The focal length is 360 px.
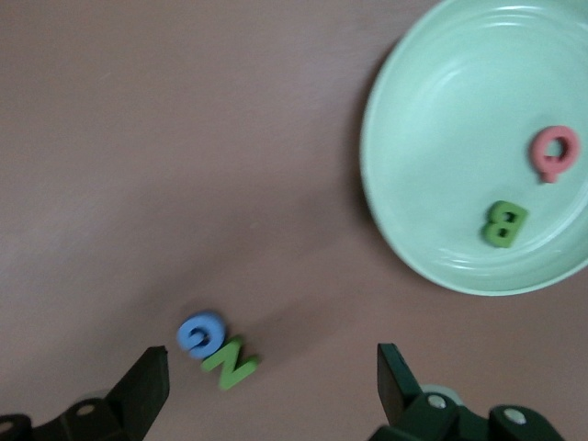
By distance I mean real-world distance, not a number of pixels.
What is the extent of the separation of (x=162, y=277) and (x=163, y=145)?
0.297ft

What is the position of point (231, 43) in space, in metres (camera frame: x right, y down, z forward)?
(-0.041, -0.112, 0.222)

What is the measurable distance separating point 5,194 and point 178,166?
0.373 ft

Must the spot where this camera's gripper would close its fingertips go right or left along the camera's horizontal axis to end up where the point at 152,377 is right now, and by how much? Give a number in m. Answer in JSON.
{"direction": "left", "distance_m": 0.043}

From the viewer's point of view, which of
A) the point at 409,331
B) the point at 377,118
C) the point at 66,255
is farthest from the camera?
the point at 409,331

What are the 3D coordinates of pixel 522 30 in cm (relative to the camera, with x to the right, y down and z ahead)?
(14.6, -12.4, 22.8)

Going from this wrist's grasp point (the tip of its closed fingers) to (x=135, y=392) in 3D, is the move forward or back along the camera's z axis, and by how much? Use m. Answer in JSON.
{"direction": "back", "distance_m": 0.045}

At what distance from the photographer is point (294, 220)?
0.247 metres

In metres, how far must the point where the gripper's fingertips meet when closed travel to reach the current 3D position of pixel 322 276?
0.100

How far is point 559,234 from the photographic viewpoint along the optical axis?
25.3 centimetres

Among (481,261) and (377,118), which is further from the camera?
(481,261)

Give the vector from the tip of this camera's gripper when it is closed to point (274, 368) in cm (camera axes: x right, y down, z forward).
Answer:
(-0.6, 5.2, 10.6)

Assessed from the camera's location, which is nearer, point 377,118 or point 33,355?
point 377,118

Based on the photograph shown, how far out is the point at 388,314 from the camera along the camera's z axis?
0.267 metres

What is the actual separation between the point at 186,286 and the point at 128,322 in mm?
51

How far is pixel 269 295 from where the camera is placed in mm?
257

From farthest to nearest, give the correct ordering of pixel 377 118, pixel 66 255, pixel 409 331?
pixel 409 331
pixel 66 255
pixel 377 118

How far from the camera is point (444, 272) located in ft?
0.786

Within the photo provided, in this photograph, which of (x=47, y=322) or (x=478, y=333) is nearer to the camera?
(x=47, y=322)

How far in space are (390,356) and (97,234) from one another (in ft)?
0.673

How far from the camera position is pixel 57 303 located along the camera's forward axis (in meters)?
0.247

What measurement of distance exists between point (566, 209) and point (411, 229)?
0.388 feet

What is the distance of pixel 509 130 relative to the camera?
0.242 metres

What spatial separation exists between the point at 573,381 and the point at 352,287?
0.684 feet

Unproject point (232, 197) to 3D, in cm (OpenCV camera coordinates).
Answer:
(-4.3, -1.7, 24.1)

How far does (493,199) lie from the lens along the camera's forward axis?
25.0 cm

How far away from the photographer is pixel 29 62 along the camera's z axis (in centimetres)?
21.6
